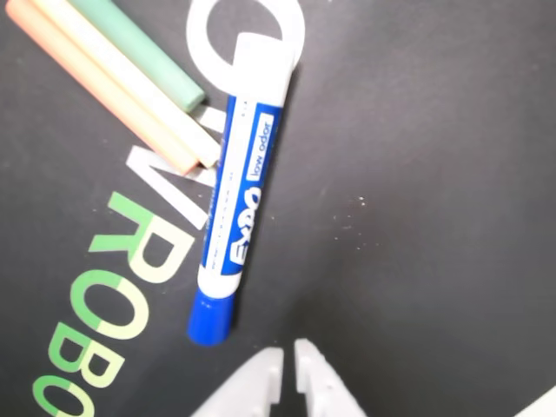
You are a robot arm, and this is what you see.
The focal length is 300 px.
Query: Find the depth of the spot at 228,53. No need to be exact. Write numbers in words.
Result: One hundred three millimetres.
Query: How far off is the spot at 105,283 from whoever took this picture? No need to be exact. Write numbers in words.
Result: One hundred forty-one millimetres.
Query: What's the camera depth reading for the marker near 243,191? No need to be exact. Write numbers in words.
Result: One hundred one millimetres.
Query: Work out how far the spot at 400,33 is from the camera's viewpoint. No need to be exact. Write numbers in words.
Result: Ninety-six millimetres.
Query: Could you check which is nearer to the camera, the spot at 470,359 or the spot at 195,109?
Result: The spot at 195,109.
